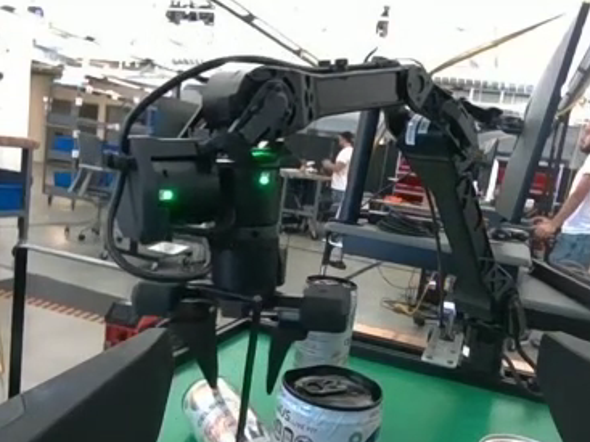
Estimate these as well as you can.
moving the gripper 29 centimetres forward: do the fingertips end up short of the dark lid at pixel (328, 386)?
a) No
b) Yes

a) No

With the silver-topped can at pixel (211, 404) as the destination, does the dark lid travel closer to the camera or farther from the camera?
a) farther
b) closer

a) farther

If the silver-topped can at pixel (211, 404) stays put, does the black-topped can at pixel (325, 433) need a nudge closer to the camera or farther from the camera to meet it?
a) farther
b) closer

a) farther

